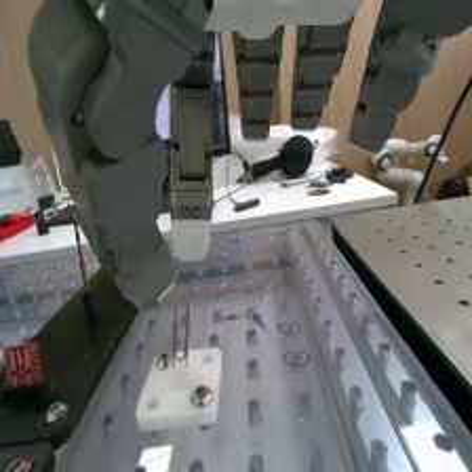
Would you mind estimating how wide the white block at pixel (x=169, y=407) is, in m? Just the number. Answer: 0.040
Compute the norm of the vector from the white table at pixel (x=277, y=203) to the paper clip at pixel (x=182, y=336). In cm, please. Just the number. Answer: 54.0
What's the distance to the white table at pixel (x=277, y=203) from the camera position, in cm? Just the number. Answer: 70.8
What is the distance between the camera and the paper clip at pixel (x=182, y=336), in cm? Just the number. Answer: 19.6
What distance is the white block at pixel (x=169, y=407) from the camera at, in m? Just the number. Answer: 0.138
